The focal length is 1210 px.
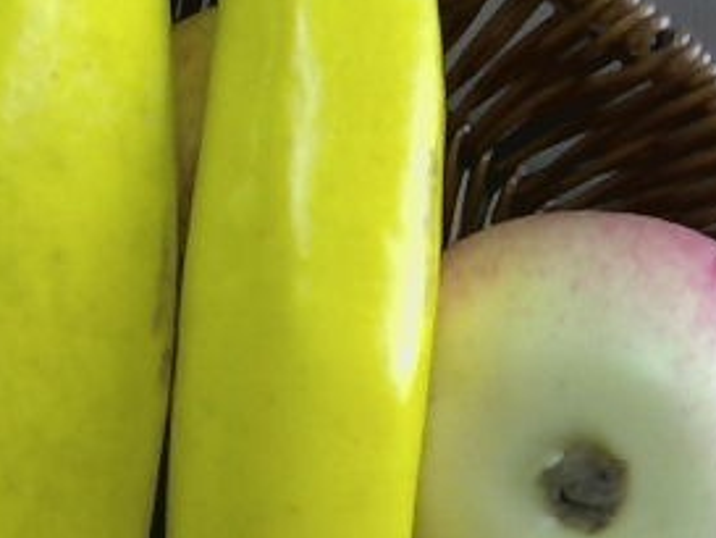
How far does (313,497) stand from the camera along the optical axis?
0.180 m

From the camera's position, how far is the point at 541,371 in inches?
7.79

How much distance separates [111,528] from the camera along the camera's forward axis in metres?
0.188

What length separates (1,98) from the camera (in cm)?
18.0

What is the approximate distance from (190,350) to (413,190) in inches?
1.64

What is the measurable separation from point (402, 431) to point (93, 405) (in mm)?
47

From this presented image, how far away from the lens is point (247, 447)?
0.591ft

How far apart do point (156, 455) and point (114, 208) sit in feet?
0.130

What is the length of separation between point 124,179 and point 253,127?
2.2 cm

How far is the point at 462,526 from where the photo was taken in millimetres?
200

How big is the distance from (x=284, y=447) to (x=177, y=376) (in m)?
0.023

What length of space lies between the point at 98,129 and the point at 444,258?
0.069 metres

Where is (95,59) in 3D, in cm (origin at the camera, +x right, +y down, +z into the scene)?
(-4.1, -3.3, 18.5)

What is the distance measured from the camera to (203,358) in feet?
0.602

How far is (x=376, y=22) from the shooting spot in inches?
7.24

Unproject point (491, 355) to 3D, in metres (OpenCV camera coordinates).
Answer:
(0.021, 0.014, 0.200)

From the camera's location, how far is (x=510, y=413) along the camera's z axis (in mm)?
198

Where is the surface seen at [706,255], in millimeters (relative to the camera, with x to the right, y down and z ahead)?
(58, -3, 213)
